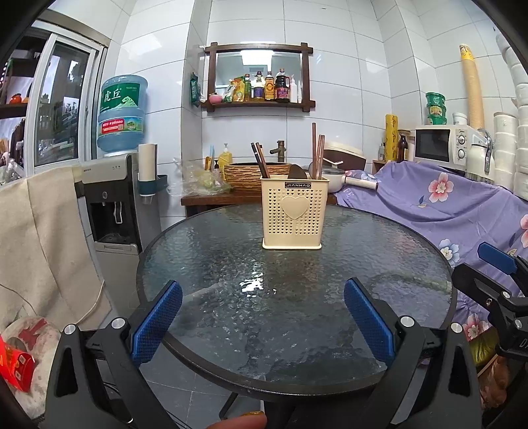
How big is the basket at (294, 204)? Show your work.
Real size ≈ 13.0 cm
Edges: (262, 211), (324, 214)
Apparent size = √((324 − 262)² + (214 − 211)²) = 62 px
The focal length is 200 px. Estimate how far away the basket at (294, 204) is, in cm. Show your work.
Depth = focal length × real size ÷ apparent size = 200 × 13.0 ÷ 62 = 41.9 cm
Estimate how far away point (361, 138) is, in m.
1.310
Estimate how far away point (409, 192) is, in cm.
87.8
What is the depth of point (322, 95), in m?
1.206
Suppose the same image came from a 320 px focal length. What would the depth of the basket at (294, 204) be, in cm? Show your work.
Depth = focal length × real size ÷ apparent size = 320 × 13.0 ÷ 62 = 67.1 cm
